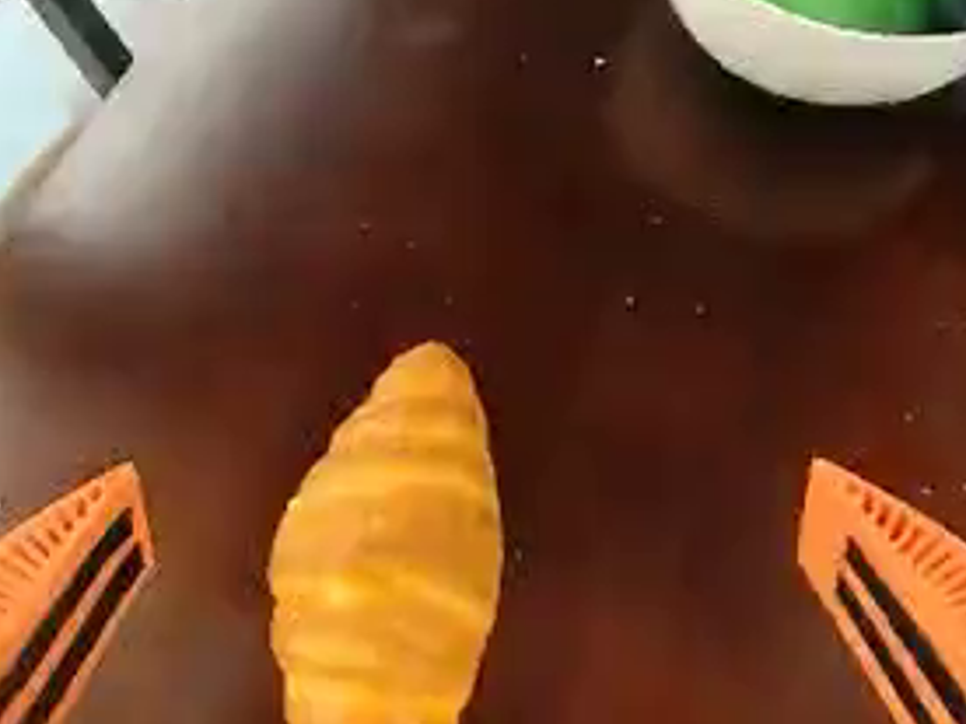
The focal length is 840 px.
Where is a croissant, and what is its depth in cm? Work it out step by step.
Location: (390, 529)
Edges: (274, 596), (495, 596)
Apparent span = 495 - 274 = 221 px
Real span ≈ 6.3 cm
Depth = focal length * real span / apparent span = 840 * 6.3 / 221 = 23.9 cm
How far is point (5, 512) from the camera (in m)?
0.281
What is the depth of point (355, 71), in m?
0.374
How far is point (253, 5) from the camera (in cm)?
39.3
